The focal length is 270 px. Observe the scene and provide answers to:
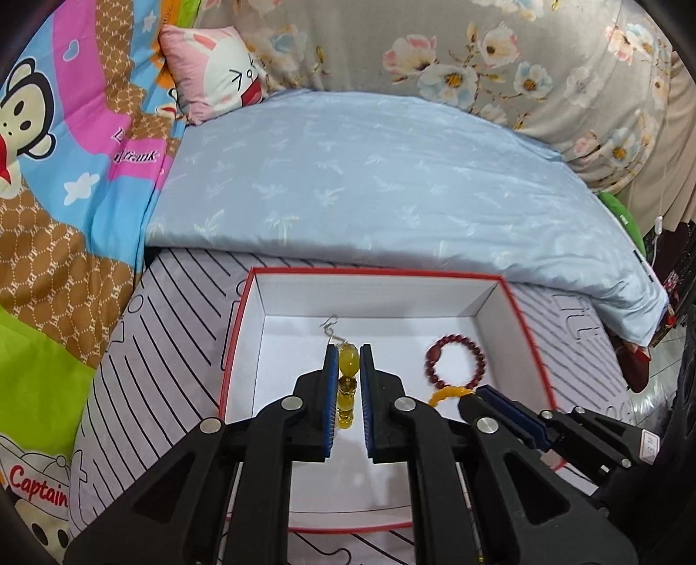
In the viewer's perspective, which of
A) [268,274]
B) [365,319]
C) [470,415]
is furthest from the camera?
[365,319]

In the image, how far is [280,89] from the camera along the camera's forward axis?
0.773 m

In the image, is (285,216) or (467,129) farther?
(467,129)

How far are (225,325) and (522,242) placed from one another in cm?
38.9

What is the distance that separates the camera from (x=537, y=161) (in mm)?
702

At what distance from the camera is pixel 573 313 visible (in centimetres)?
28.6

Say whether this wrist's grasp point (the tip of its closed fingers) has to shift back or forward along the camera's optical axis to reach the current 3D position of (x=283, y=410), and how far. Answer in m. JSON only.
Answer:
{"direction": "back", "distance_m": 0.055}

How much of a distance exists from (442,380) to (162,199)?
417 mm

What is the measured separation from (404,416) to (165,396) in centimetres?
21.3

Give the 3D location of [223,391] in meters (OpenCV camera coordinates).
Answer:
(-0.074, 0.065, 0.138)

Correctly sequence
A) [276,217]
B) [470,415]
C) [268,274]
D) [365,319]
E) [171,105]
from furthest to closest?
[171,105] > [276,217] > [365,319] > [268,274] > [470,415]

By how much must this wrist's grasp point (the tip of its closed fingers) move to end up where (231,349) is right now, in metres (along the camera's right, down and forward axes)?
(-0.076, 0.009, 0.028)

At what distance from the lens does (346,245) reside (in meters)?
0.277

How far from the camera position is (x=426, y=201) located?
354 millimetres

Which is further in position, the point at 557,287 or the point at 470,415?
the point at 557,287

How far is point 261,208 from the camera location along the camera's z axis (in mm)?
303

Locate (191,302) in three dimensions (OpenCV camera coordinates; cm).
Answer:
(-16.5, 2.1, 24.7)

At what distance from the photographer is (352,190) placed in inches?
13.74

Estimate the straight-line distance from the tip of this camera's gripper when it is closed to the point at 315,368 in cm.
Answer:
10.0

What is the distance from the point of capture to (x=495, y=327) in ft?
0.761

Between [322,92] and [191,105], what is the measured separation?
1.475 feet

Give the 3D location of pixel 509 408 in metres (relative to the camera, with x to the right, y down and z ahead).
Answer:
(0.088, 0.069, 0.114)

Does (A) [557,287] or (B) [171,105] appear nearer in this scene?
(A) [557,287]

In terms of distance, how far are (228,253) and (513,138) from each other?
104.9 cm

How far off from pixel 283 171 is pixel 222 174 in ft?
0.319

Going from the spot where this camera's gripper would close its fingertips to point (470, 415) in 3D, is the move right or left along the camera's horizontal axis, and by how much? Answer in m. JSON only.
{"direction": "right", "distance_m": 0.069}

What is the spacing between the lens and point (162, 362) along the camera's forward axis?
197 millimetres
